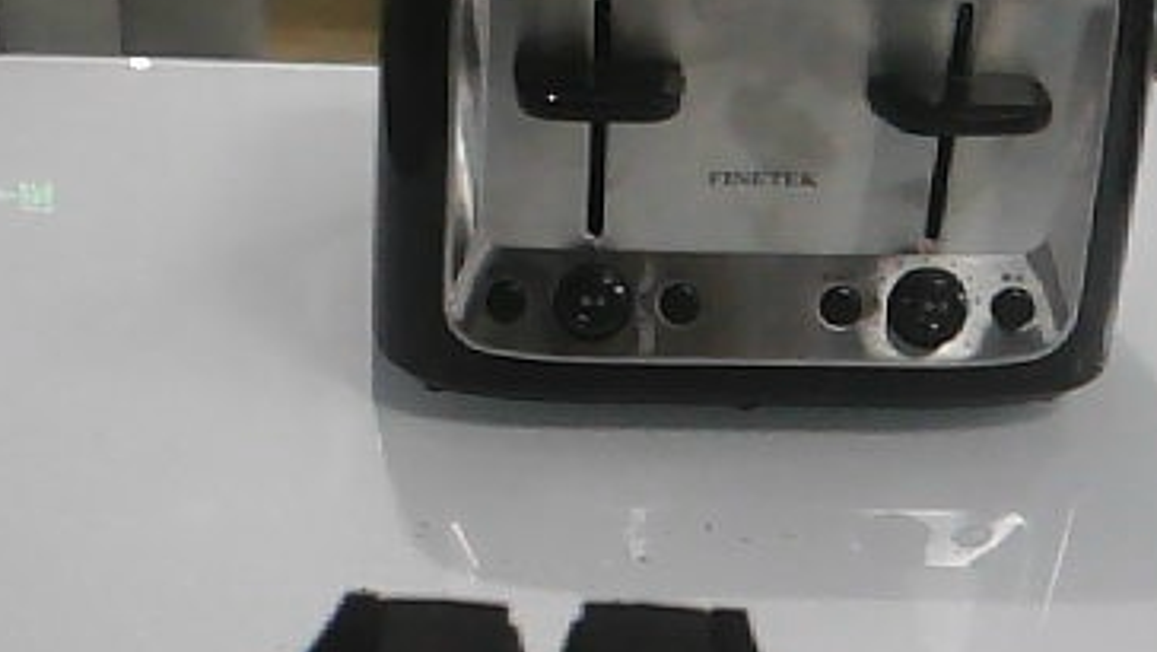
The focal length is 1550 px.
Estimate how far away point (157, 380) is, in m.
0.571
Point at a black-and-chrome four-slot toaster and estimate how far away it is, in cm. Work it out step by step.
Location: (767, 90)
Edge pixels: (384, 95), (1143, 117)
Size in the image = √((1143 − 384)² + (117 − 95)²) = 759 px
True size ≈ 24.8 cm
Depth = focal length × true size ÷ size in the image = 1550 × 24.8 ÷ 759 = 50.6 cm
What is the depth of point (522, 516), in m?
0.498
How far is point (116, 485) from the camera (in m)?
0.508
